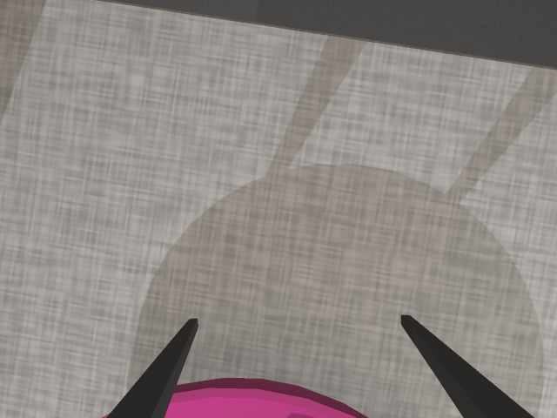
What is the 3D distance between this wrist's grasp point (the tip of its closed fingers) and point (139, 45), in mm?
144

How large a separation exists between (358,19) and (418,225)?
3.604ft

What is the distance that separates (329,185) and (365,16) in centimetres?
110.3

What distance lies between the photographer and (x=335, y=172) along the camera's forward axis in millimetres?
163

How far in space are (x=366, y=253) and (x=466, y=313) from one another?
54mm

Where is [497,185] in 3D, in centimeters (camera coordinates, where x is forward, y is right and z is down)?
(16.0, 10.0, -1.1)

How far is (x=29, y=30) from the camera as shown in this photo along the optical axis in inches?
6.54

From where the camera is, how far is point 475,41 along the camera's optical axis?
1.061 m

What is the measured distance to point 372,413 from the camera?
16.5cm

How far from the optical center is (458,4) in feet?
3.477

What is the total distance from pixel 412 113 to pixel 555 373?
0.137m

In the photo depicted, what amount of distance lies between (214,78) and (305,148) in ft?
0.177

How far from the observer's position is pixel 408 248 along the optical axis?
162 millimetres

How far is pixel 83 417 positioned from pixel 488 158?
228mm

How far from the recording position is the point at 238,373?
0.166m

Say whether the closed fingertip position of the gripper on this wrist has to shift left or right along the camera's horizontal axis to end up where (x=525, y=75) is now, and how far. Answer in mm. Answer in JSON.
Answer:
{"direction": "right", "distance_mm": 103}

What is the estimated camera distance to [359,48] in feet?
0.527

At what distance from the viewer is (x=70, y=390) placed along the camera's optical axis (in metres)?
0.170

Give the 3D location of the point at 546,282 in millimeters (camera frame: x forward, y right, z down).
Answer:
(160, 123, 34)

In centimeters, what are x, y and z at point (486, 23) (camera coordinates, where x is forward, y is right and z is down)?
(105.8, 63.1, -56.3)

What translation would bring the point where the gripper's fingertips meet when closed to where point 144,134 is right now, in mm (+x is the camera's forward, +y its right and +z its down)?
(29, -72, -79)
